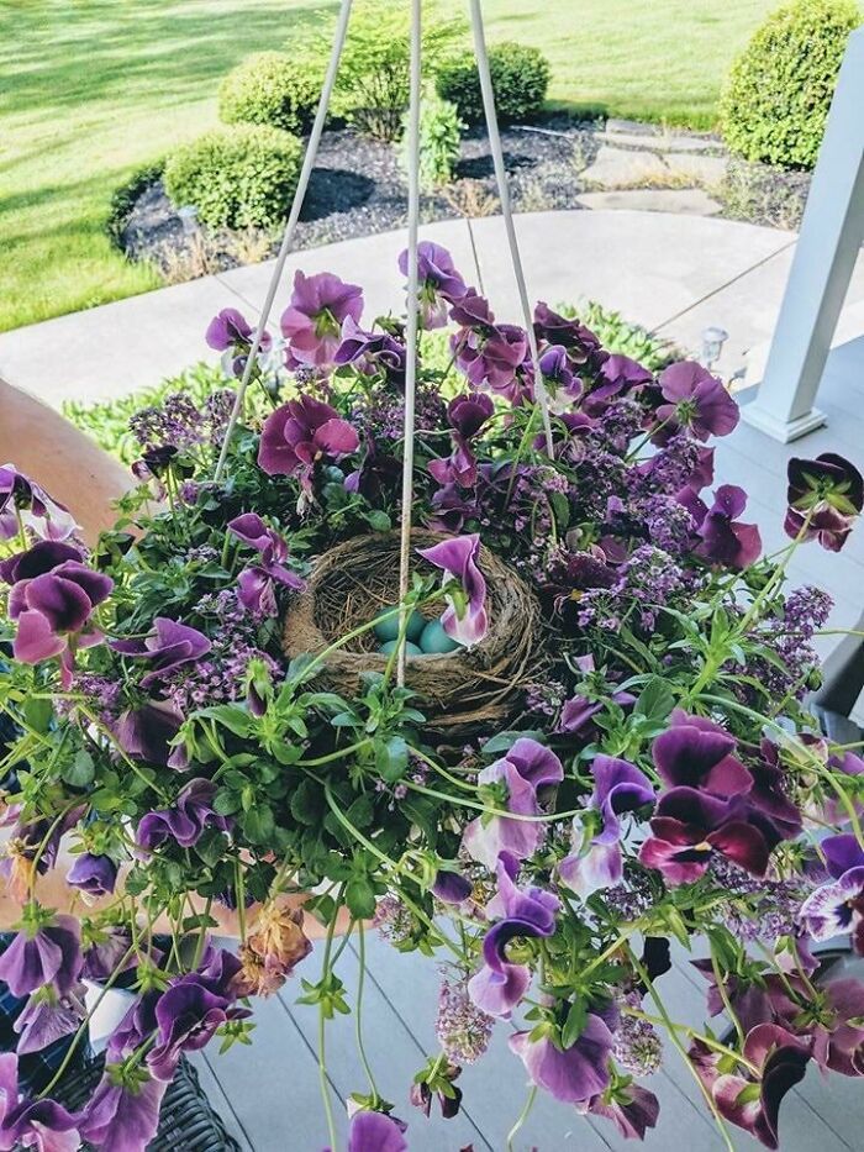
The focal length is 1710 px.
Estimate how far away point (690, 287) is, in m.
5.582
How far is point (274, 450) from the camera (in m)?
1.703
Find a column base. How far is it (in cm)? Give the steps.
Position in the image: (781, 425)
Edges: (741, 417), (826, 422)
Size in pixels = √((826 − 741)² + (422 − 417)²) = 85 px
True size ≈ 19.0 cm
Distance from the camera = focal length × true size ÷ size in pixels = 1710 × 19.0 ÷ 85 = 382.2 cm
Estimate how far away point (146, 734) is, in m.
1.595
